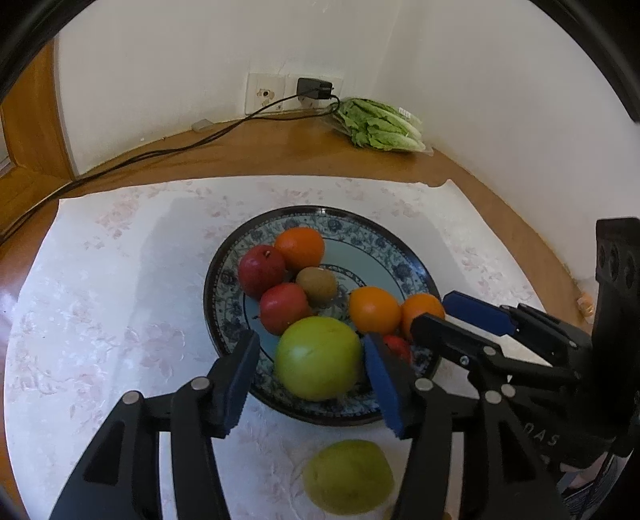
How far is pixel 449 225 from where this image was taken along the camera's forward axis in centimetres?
28.6

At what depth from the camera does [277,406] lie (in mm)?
112

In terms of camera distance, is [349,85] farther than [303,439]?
Yes

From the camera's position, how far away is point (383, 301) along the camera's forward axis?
0.486ft

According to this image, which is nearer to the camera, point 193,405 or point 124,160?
point 193,405

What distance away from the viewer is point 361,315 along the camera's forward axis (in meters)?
0.15

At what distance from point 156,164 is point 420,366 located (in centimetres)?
37.8

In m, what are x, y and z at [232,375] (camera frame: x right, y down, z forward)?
(-0.029, 0.036, 0.082)

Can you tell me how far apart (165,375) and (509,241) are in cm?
51.4

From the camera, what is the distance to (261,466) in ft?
0.35

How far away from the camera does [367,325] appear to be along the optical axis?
144mm

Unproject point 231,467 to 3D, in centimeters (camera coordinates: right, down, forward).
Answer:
(-4.4, 10.6, 10.1)

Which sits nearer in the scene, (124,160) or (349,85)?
(124,160)

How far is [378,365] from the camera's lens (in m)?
0.09

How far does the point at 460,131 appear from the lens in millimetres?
466

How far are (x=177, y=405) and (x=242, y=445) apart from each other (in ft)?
0.24

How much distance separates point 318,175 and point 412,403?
291mm

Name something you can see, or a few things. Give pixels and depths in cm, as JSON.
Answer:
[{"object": "white flowered cloth", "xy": [100, 320], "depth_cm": 12.9}, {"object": "big green apple", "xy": [318, 358], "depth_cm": 10.5}]
